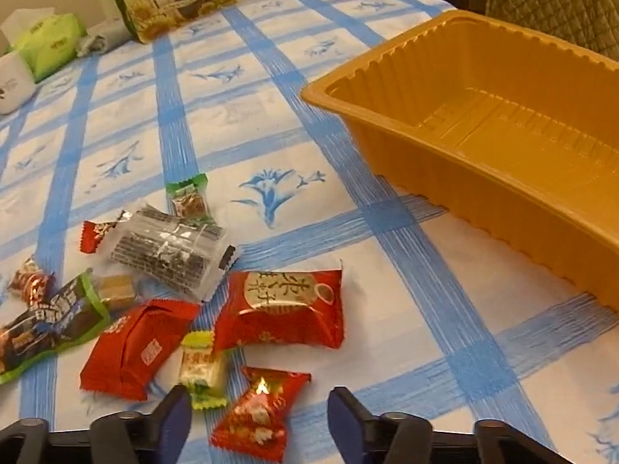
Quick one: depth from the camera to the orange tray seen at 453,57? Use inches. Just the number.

12.0

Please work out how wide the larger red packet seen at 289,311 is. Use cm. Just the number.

3.5

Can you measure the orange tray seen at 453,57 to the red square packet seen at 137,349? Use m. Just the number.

0.332

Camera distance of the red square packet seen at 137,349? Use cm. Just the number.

21.6

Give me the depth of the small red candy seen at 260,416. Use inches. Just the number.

7.2

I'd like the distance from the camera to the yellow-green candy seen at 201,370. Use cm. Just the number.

21.1

